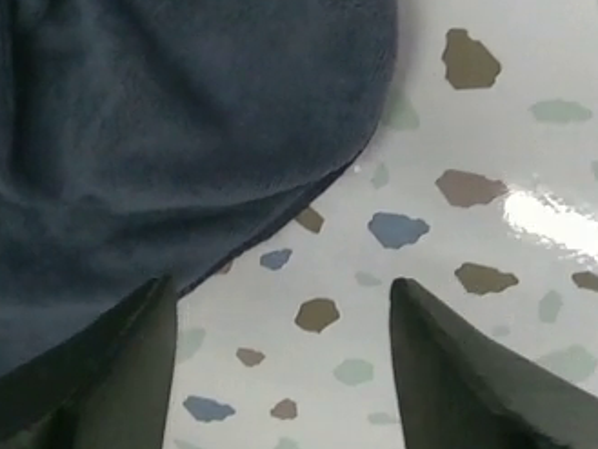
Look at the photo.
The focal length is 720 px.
Query: Going by depth from the camera, is pixel column 193, row 302 the nearer one relative to pixel column 406, row 355? (yes/no)
Result: no
Query: i need the depth for pixel column 248, row 108
Measure in cm.
Result: Close to 22 cm.
Query: How far from the camera would you say pixel column 557, row 188 is in cm?
Result: I'd say 21 cm.
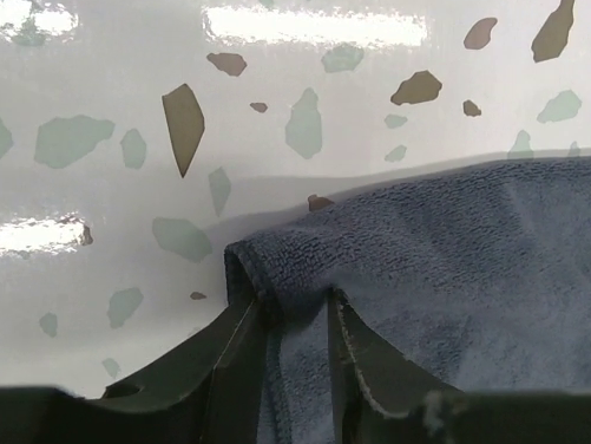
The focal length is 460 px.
Query: Going by depth from the camera, is pixel column 34, row 195 the nearer one relative to pixel column 546, row 71? (yes/no)
Result: yes
Query: i need the depth for pixel column 543, row 93
Measure in cm.
Result: Close to 17 cm.
Query: How far from the camera would you say pixel column 302, row 113 is in cm?
Result: I'd say 15 cm.
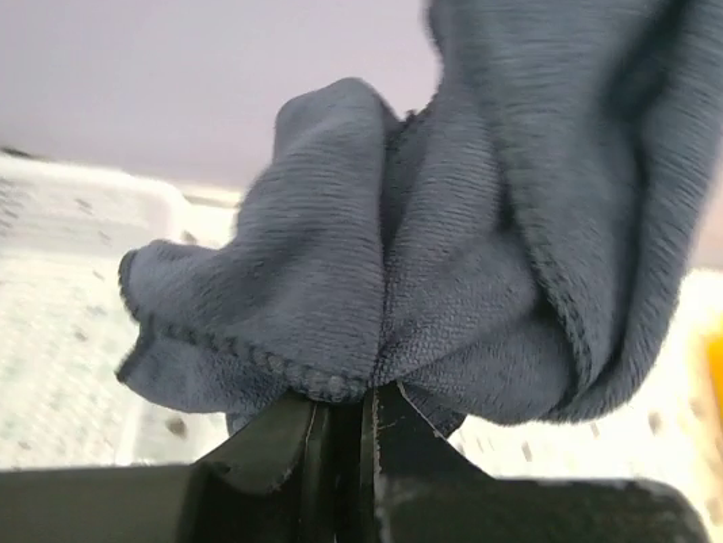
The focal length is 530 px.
Query: Going by depth from the camera, is pixel column 502, row 52 the nearer one relative to pixel column 228, row 119? (yes/no)
Result: yes
Query: i need the depth for pixel column 521, row 221
Measure in cm.
Result: Close to 11 cm.
Query: How far from the camera would you say pixel column 615, row 127 is in cm?
Result: I'd say 12 cm.
